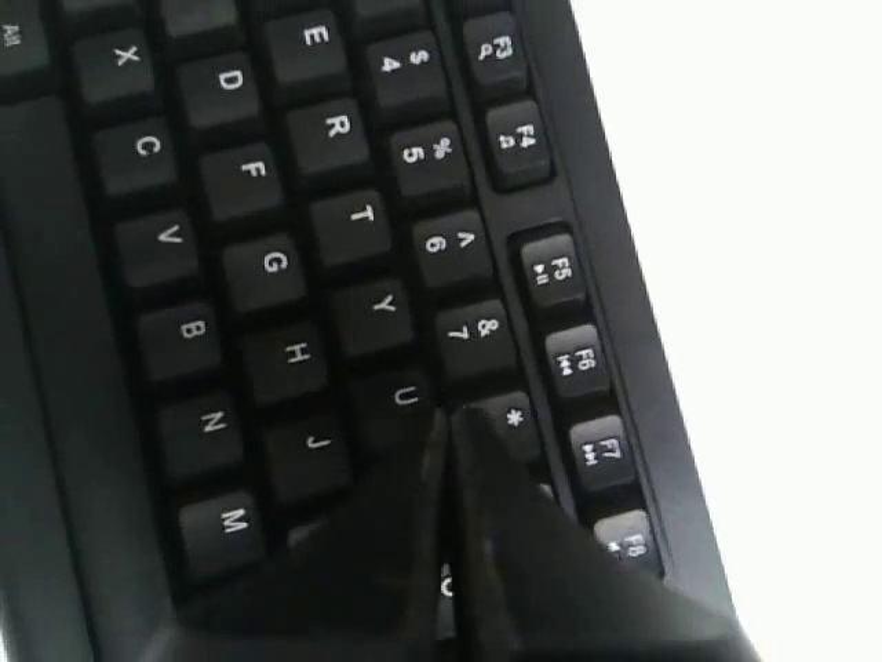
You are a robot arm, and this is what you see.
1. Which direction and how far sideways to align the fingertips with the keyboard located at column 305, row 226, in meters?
left by 0.029 m
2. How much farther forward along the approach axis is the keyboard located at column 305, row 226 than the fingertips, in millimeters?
roughly 34 mm
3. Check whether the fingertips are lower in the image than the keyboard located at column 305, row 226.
yes
